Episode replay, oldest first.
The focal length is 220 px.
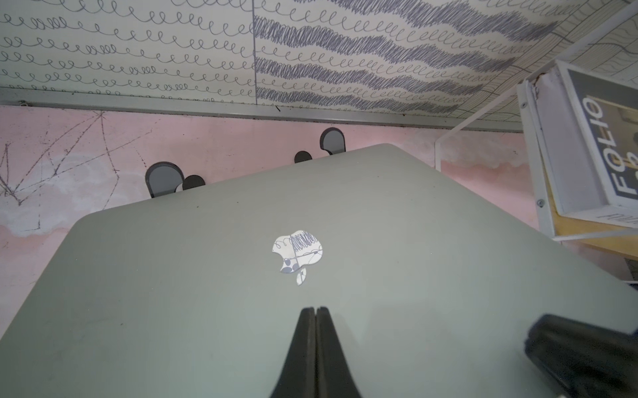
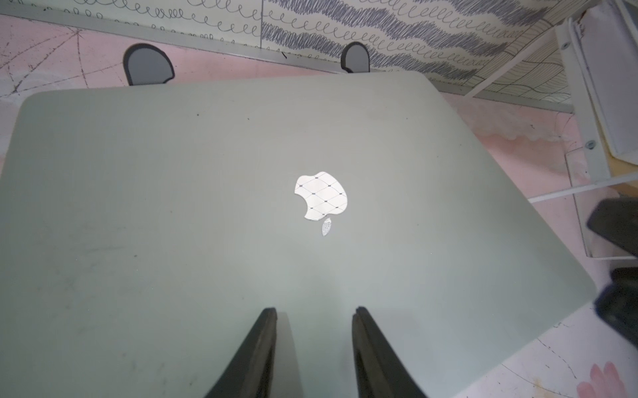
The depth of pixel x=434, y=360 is 104 millimeters.
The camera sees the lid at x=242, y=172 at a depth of 135 millimeters.
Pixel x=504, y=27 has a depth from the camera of 354 millimeters.
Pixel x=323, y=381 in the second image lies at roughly 94 millimeters from the camera.
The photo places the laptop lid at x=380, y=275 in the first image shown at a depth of 132 millimeters.
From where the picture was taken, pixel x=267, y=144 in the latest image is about 149 millimeters away.
